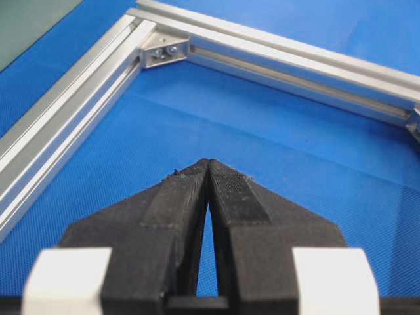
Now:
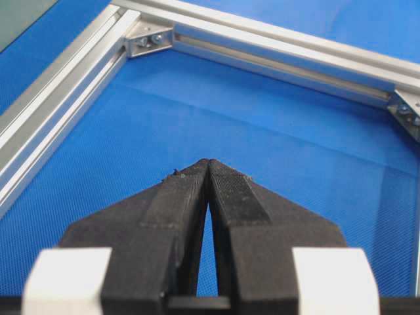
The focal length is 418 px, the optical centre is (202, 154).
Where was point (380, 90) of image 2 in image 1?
[399, 108]
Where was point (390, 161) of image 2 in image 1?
[408, 181]
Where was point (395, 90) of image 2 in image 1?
[414, 108]
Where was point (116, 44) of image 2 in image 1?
[131, 55]
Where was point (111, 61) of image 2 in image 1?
[125, 71]
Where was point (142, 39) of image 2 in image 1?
[156, 50]
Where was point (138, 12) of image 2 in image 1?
[153, 23]
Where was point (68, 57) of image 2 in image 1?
[83, 67]
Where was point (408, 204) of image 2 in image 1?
out of view
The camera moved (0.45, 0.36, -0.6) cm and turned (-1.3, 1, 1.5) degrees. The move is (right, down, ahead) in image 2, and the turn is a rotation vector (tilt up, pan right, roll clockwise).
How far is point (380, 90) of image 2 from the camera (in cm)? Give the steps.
In image 1: (399, 108)
Lens distortion: small
Without the rotation = (399, 108) rotated by (1.3, -1, -1.5) degrees = (389, 94)
Parallax in x = 389 - 380 = 9 px, too small to triangulate
Depth ≈ 31.1 cm
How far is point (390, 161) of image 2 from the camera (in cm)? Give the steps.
In image 1: (408, 181)
Lens distortion: small
Without the rotation = (408, 181) rotated by (1.3, -1, -1.5) degrees = (399, 166)
Parallax in x = 399 - 390 = 9 px, too small to triangulate
Depth ≈ 28.9 cm
